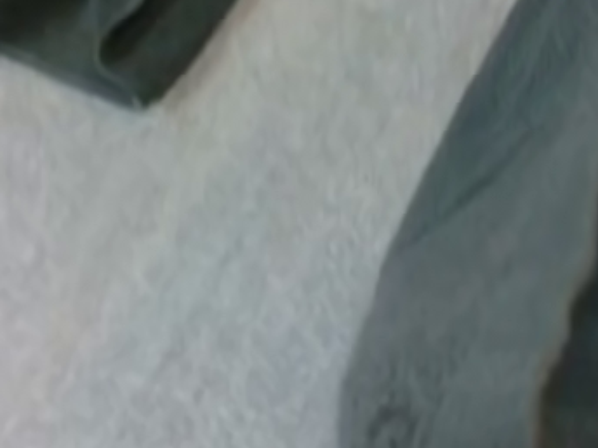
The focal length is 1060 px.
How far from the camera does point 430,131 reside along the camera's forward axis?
0.392 meters

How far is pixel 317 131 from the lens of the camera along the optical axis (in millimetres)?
407

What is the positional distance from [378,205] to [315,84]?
0.060 meters

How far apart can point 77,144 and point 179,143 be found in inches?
1.65

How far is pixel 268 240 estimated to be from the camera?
15.50 inches

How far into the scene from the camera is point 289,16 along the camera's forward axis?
0.431 m

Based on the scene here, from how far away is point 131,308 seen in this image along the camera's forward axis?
398mm

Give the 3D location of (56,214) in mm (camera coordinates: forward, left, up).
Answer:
(419, 92, 4)

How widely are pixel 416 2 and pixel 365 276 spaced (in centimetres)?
11.7

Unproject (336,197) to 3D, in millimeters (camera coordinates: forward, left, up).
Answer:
(392, -14, 10)

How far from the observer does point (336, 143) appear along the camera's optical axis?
0.402 meters

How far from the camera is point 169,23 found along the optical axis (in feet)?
1.443

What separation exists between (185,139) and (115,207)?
0.037 metres

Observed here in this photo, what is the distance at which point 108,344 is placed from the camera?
393mm

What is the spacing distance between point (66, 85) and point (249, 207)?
100mm

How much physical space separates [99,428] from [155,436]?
0.021 meters

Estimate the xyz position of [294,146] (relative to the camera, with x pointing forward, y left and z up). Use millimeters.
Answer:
(407, 2, 30)

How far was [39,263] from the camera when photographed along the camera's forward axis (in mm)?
413
